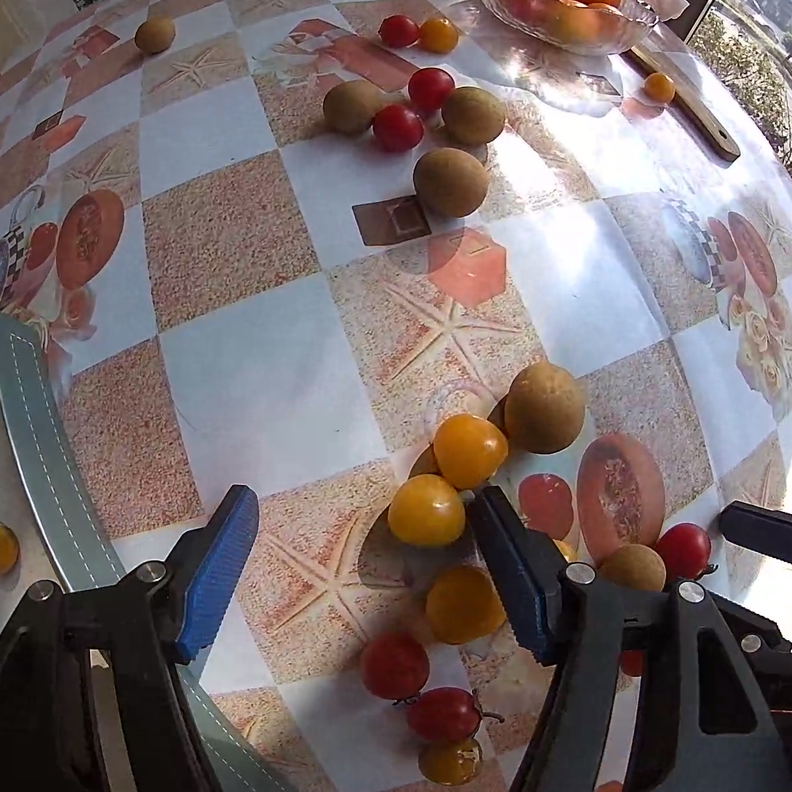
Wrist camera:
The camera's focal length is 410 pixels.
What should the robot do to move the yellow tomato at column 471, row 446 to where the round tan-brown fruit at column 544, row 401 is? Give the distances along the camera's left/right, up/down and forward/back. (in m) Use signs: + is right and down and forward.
[0.021, -0.012, -0.003]

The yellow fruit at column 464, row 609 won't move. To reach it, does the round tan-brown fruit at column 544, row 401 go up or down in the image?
down

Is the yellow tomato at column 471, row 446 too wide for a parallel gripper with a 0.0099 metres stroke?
yes

